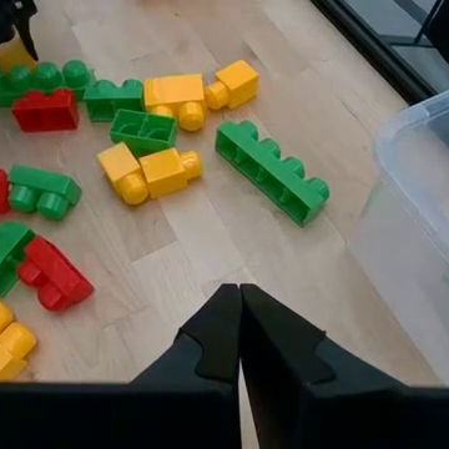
Which direction, right or left in the image, do you nudge the small green block at <144, 130> to move it farther from the red block at <49, 273>? Format: JSON -> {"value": "right"}
If the small green block at <144, 130> were moved slightly leftward in the frame, would it get farther from the red block at <49, 273> in the image? Format: JSON -> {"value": "no"}
